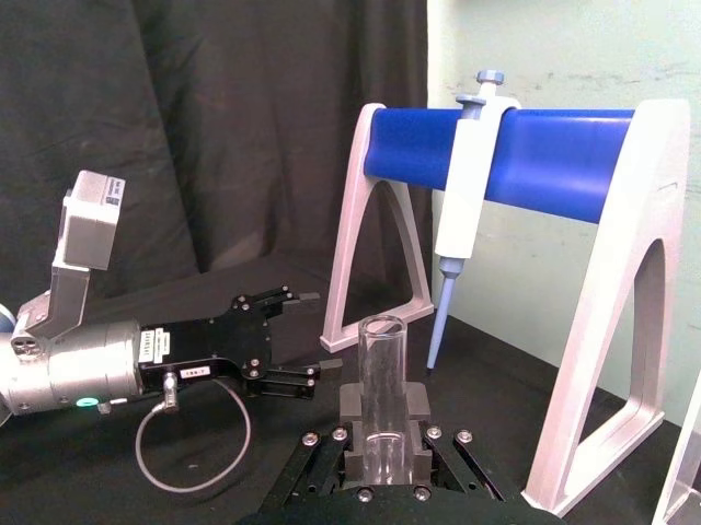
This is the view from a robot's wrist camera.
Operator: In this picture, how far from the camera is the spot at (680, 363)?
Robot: 64.7 centimeters
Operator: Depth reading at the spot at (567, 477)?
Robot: 30.6 centimeters
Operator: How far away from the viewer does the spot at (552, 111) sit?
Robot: 29.6 centimeters
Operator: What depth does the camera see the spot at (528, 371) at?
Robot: 47.8 centimeters
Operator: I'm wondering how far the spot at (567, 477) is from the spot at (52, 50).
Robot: 72.7 centimeters
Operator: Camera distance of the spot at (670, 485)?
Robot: 28.5 centimeters
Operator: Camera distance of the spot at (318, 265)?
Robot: 76.5 centimeters
